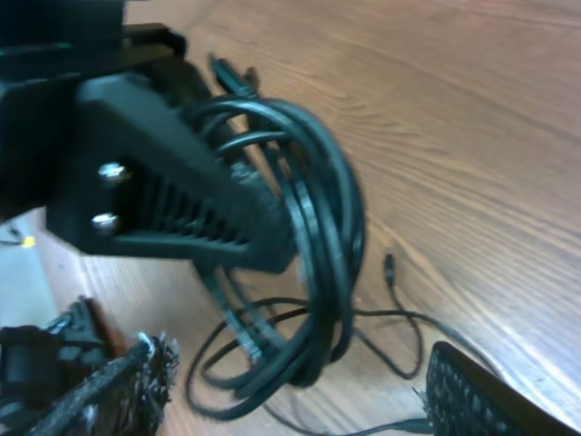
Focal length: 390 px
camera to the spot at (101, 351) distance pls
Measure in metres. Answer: 0.510
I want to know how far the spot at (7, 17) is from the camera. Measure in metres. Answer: 0.112
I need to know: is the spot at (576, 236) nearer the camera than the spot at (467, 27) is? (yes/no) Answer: Yes.
